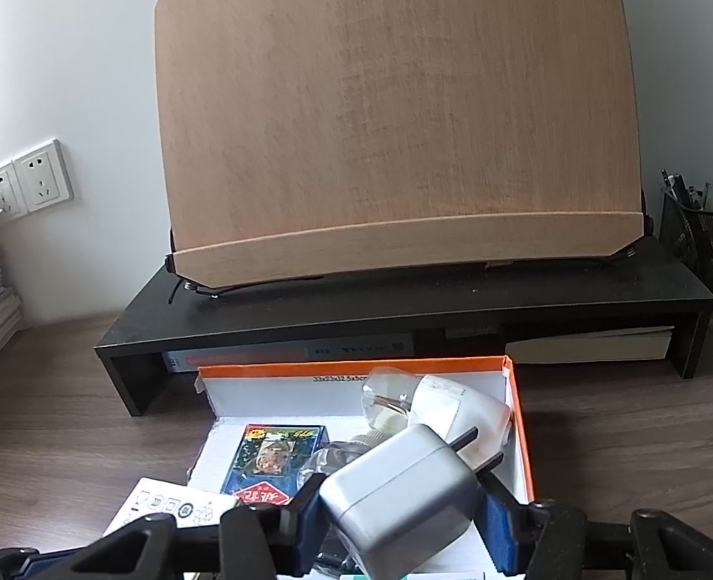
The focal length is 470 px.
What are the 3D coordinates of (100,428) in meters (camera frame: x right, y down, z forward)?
(-0.235, 0.115, 0.375)

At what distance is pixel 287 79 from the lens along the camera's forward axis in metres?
0.347

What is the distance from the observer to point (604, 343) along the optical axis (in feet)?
1.099

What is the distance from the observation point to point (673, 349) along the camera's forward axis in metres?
0.327

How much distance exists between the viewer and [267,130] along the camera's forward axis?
0.359 m

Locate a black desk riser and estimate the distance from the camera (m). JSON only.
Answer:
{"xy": [410, 318], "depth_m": 0.315}

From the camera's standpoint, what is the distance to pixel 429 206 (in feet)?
1.170

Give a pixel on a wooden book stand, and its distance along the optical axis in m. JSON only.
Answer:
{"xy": [396, 124], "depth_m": 0.346}

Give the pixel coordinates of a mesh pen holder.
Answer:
[699, 239]

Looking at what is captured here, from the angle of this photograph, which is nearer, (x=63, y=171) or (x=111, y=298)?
(x=63, y=171)

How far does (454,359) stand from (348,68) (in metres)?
0.230

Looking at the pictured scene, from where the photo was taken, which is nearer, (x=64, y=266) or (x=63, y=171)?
(x=63, y=171)

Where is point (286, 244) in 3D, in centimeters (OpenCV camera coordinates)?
(-5.3, -3.6, 36.4)

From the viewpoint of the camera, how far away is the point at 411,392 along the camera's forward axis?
293 mm

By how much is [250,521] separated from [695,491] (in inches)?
11.14

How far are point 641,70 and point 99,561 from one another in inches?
21.91

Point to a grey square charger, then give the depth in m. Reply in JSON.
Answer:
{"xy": [403, 509], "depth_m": 0.104}

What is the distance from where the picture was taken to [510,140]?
0.337 metres

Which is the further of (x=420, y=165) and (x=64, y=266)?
(x=64, y=266)

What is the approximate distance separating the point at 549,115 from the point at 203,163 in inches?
10.72

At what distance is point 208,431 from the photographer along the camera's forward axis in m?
0.352
